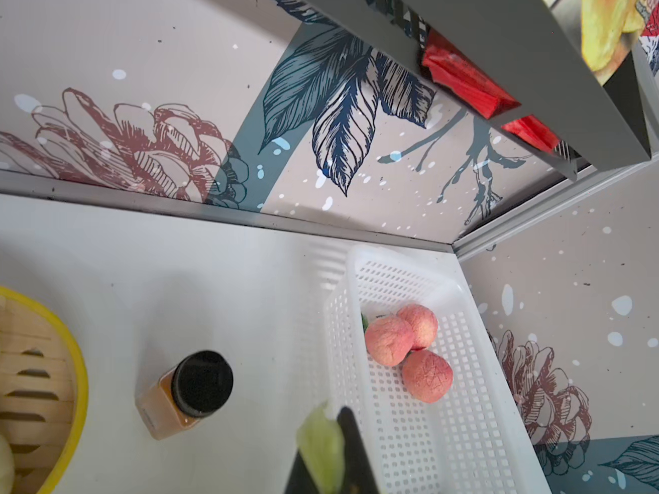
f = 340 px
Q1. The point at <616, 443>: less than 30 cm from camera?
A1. no

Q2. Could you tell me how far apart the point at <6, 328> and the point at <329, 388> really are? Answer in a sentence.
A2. The actual distance between the point at <6, 328> and the point at <329, 388> is close to 325 mm.

